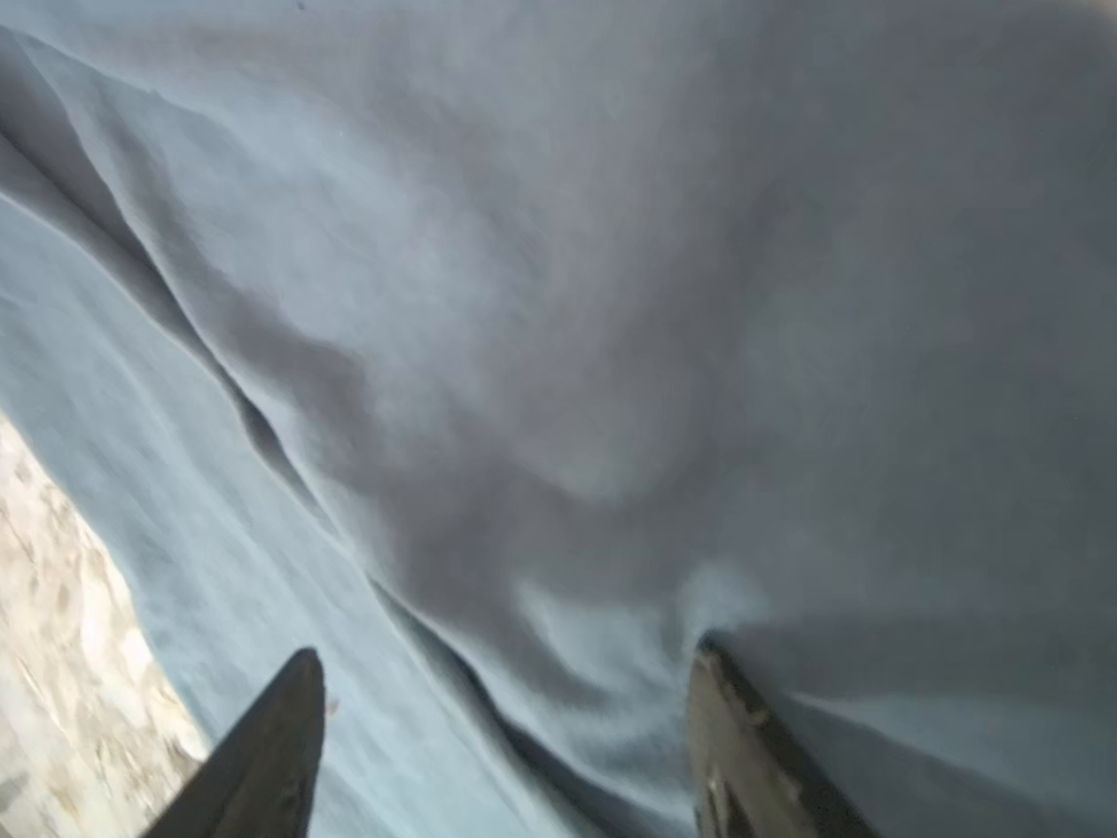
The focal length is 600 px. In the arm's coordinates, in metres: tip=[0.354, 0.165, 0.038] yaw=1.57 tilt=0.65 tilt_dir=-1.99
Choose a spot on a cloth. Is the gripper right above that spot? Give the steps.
Cloth: pixel (569, 260)
Going straight down, the gripper lands at: (550, 622)
Offset right in the image: about 0.005 m
Offset up in the image: about 0.061 m
Image right, in the arm's axes = (cos(yaw), sin(yaw)) = (cos(1.57), sin(1.57)) = (0.001, 1.000)
Image up, in the arm's axes = (-sin(yaw), cos(yaw)) = (-1.000, 0.001)
Move = offset right * image right + offset up * image up = 0.005 * (0.001, 1.000) + 0.061 * (-1.000, 0.001) = (-0.061, 0.005) m
Goal = tip + move = (0.354, 0.165) + (-0.061, 0.005) = (0.293, 0.170) m
Distance to move = sqrt((-0.061)^2 + 0.005^2) = 0.061 m
Lined up (within 0.02 m)? 0.061 >= 0.02, so no
